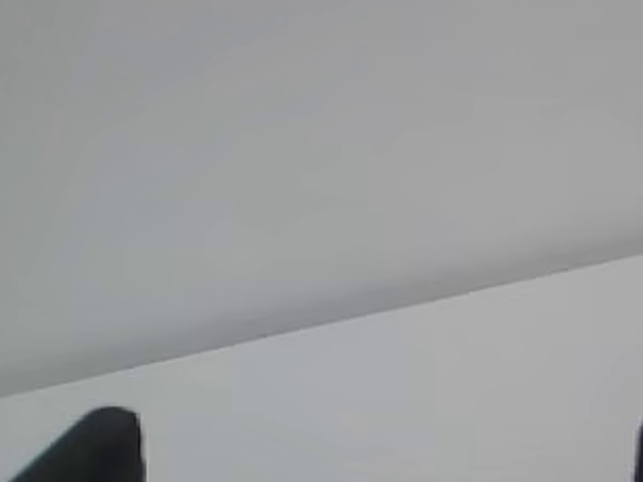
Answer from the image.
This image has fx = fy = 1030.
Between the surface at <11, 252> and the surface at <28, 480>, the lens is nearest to the surface at <28, 480>.
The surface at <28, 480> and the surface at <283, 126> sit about 415 mm from each other.
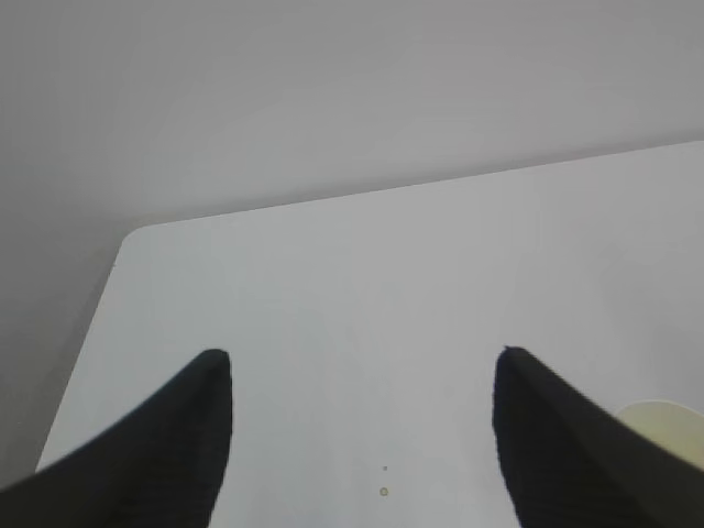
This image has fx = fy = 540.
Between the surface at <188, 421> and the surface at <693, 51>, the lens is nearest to the surface at <188, 421>.
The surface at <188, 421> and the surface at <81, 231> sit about 682 mm from each other.
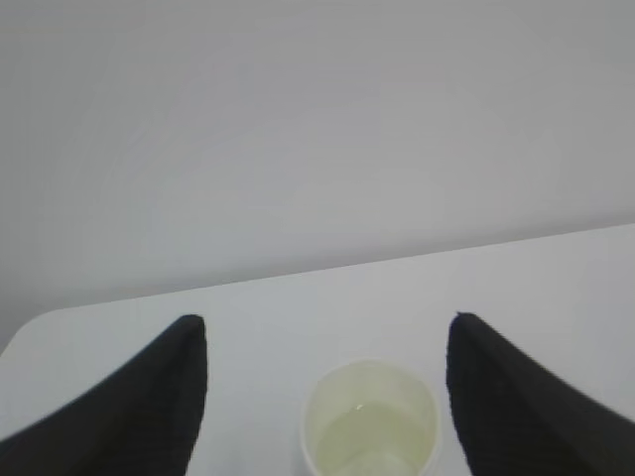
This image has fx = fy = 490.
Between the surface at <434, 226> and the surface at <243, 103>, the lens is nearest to the surface at <243, 103>.
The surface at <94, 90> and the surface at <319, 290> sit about 256 mm from each other.
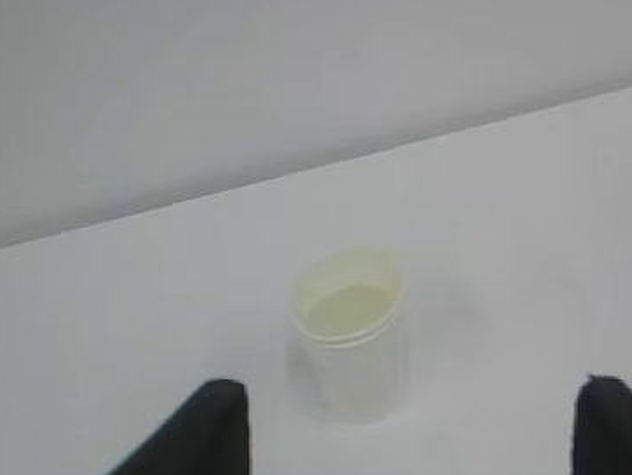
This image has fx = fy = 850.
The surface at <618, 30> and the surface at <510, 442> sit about 398 mm from each other.
